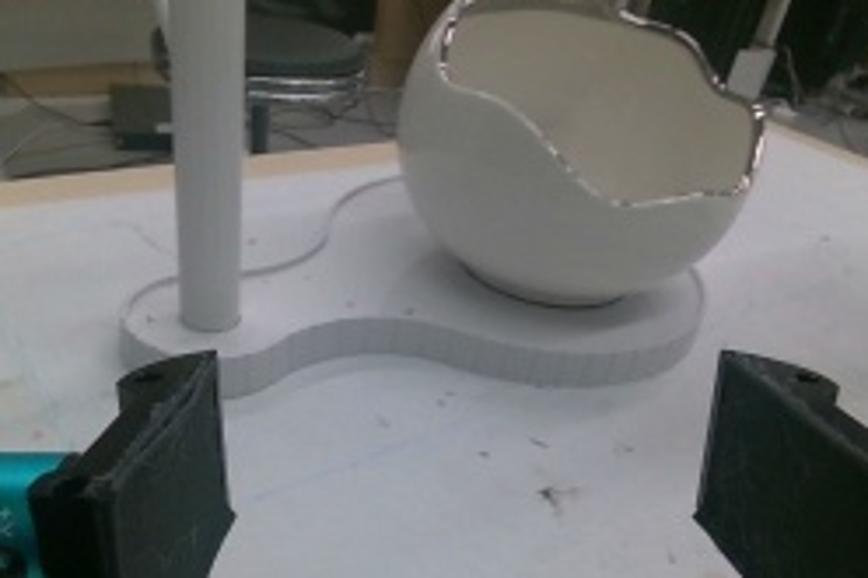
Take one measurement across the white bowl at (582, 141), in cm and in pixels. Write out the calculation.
Physical size ≈ 12.4 cm
Opposite edges: (415, 67), (723, 234)
Apparent size = √((723 - 415)² + (234 - 67)²) = 350 px
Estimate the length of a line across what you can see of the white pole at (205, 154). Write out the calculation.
Physical size ≈ 1.9 cm
Opposite edges: (176, 154), (243, 154)
Apparent size = 243 - 176 = 67 px
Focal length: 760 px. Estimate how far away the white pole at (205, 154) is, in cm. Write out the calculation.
Distance = focal length · physical size / apparent size = 760 · 1.9 / 67 = 21.6 cm
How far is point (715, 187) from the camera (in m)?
0.293
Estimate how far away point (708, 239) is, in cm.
27.3
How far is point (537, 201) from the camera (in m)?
0.252
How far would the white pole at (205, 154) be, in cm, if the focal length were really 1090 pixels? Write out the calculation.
Distance = focal length · physical size / apparent size = 1090 · 1.9 / 67 = 30.9 cm
